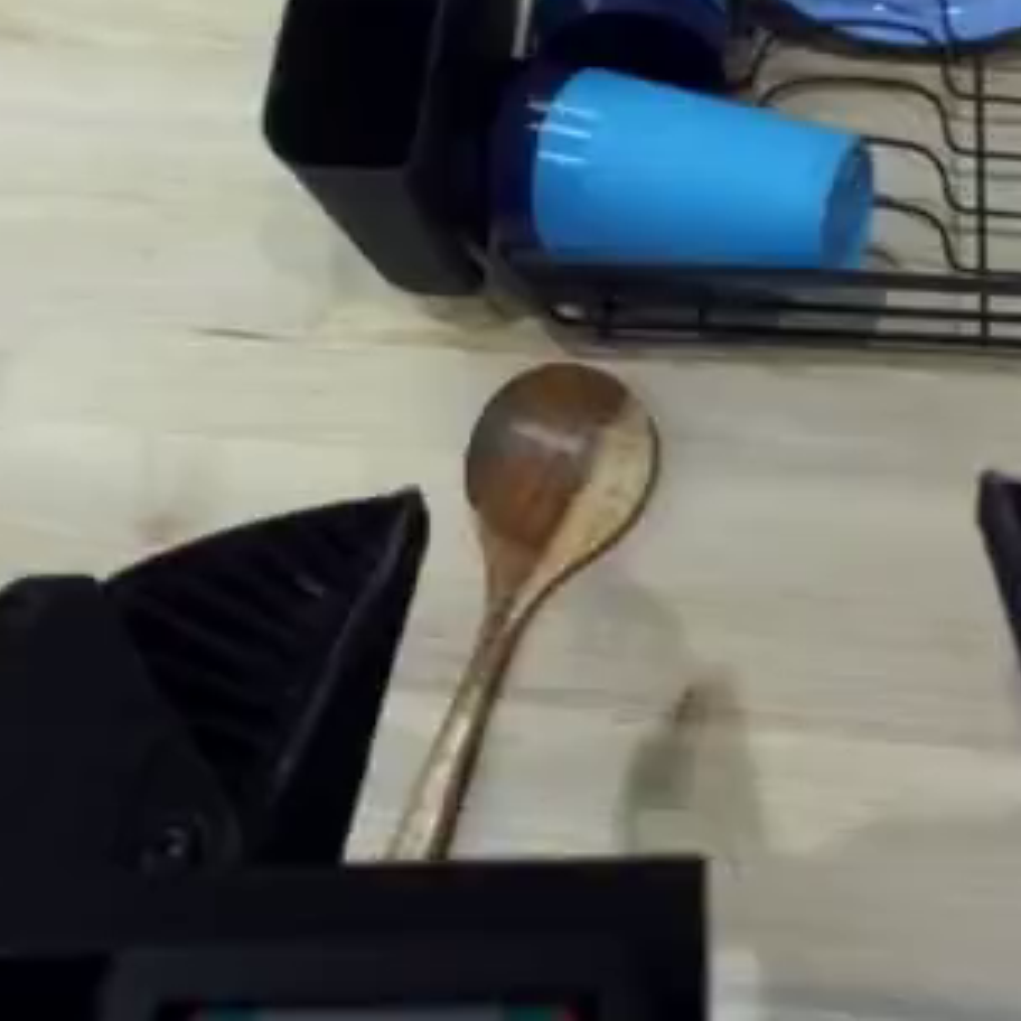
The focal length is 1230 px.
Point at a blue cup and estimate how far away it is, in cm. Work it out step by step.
Pixel: (653, 176)
Edges: (496, 160), (872, 185)
Size in the image = √((872 − 496)² + (185 − 160)²) = 377 px
Physical size ≈ 12.8 cm
Distance = focal length × physical size / size in the image = 1230 × 12.8 / 377 = 41.8 cm
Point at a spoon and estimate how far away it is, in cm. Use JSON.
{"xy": [562, 438], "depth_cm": 46.2}
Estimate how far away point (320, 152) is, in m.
0.426
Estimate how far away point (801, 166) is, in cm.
39.4
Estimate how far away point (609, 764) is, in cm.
43.7
